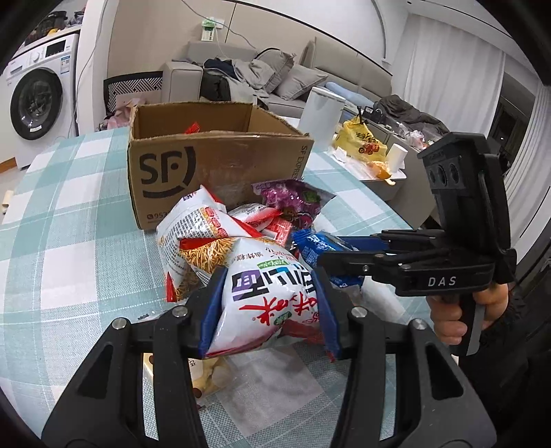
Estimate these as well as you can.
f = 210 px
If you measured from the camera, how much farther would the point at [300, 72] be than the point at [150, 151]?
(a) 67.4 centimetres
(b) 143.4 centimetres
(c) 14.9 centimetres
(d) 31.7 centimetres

(b) 143.4 centimetres

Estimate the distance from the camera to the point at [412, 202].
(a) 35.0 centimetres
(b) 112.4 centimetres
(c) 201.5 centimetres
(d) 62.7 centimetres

(b) 112.4 centimetres

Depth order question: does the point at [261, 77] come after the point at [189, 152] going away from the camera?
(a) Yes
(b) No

(a) Yes

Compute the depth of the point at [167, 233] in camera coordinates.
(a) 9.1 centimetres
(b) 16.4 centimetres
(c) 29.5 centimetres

(b) 16.4 centimetres

